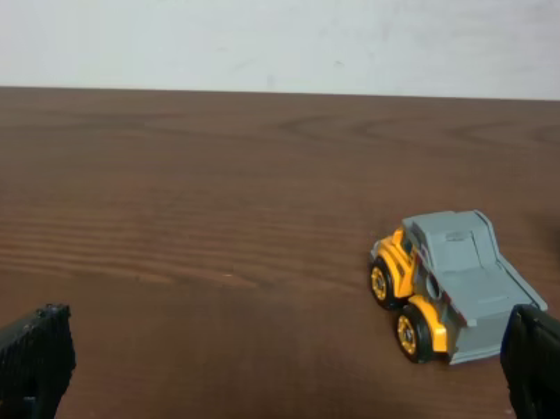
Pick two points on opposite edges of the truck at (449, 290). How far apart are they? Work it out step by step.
Physical span ≈ 8.9 cm
Edge pixels: (402, 221), (493, 355)
Span in pixels = √((493 − 402)² + (355 − 221)²) = 162 px
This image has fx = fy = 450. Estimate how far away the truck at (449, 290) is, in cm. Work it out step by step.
Distance = focal length × physical span / span in pixels = 450 × 8.9 / 162 = 24.7 cm
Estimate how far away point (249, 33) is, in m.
0.584
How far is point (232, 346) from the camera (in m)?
0.285
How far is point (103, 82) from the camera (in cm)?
64.2
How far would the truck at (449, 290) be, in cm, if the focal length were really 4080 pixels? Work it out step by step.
Distance = focal length × physical span / span in pixels = 4080 × 8.9 / 162 = 224.1 cm
